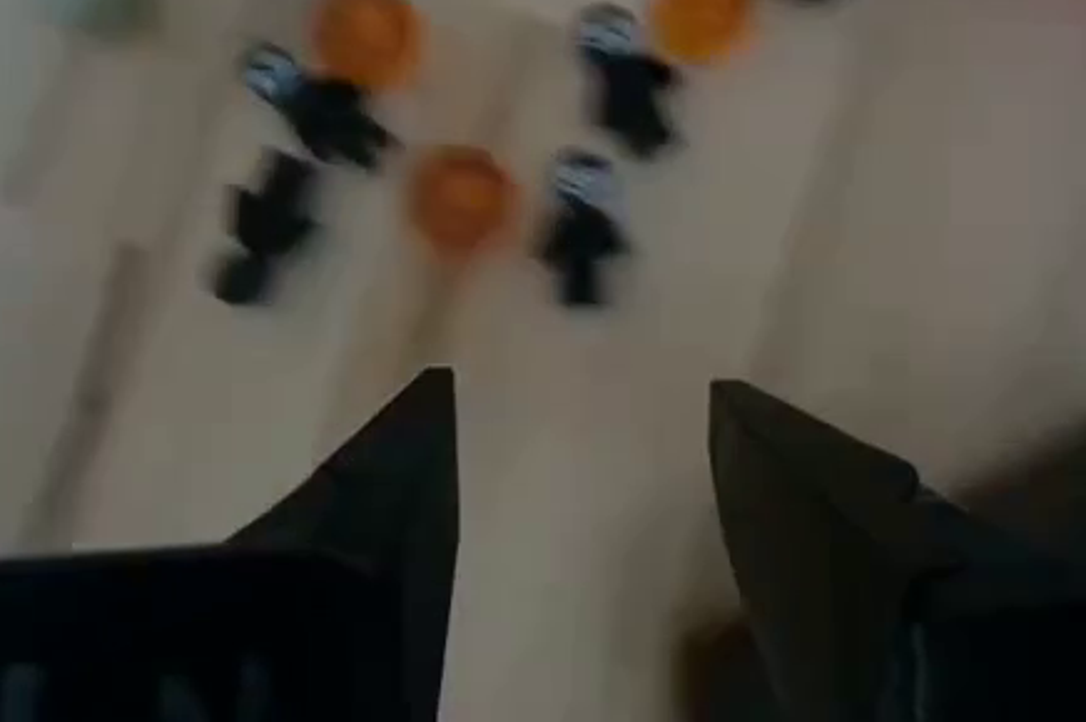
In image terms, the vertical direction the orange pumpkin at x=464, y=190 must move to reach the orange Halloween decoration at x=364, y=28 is up.
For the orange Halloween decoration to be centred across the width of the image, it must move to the right.
